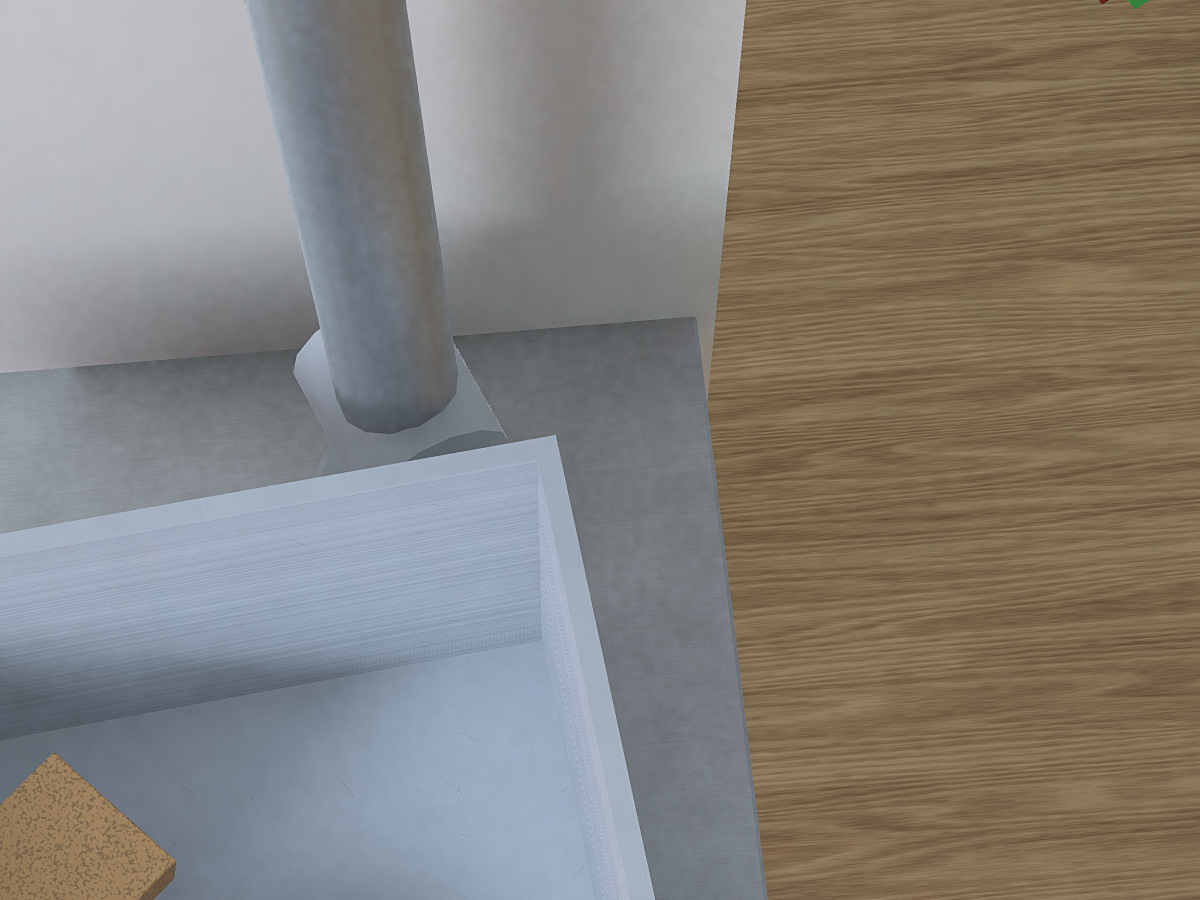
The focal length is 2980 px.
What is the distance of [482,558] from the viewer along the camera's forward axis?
53.71 inches

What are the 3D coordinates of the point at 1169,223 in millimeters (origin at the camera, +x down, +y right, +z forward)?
(-200, 504, 2634)

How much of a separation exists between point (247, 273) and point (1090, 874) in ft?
3.82

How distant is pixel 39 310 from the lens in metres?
1.48

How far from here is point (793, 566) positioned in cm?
249.5

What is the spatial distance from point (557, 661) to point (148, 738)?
216 millimetres

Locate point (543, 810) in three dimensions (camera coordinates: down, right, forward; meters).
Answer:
(0.174, -0.027, 1.438)

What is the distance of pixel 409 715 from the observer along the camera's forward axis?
1.46 m

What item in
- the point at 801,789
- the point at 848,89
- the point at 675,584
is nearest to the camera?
the point at 675,584

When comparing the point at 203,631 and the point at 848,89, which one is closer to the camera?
the point at 203,631

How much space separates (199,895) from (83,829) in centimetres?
11.7

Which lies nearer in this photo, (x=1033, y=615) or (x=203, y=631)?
(x=203, y=631)

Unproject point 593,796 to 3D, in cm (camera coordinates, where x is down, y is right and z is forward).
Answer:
(15.2, -0.3, 130.2)

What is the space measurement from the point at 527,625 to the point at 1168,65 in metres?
1.43

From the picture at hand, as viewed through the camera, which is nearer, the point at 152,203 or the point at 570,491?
the point at 152,203

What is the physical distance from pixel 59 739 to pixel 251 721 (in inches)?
3.68

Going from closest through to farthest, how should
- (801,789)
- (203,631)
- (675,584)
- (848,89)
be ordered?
1. (203,631)
2. (675,584)
3. (801,789)
4. (848,89)

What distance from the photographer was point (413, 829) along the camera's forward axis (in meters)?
1.43

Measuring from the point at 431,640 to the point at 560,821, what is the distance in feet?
0.35

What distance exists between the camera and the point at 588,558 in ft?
4.91

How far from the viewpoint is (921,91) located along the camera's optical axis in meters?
2.69

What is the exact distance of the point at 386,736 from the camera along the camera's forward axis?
145.3cm

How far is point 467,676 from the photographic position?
146.6 cm
